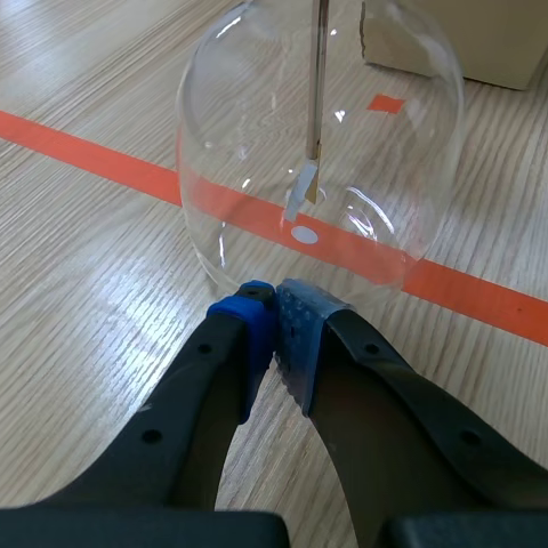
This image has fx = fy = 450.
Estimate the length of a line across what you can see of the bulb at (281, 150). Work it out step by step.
True span ~ 14.2 cm
Edge pixels: (178, 148), (458, 155)
Span in the image = sqrt((458 - 178)**2 + (155 - 148)**2) = 280 px
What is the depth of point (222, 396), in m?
0.105
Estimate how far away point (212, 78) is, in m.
0.276
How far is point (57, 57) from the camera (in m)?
0.312
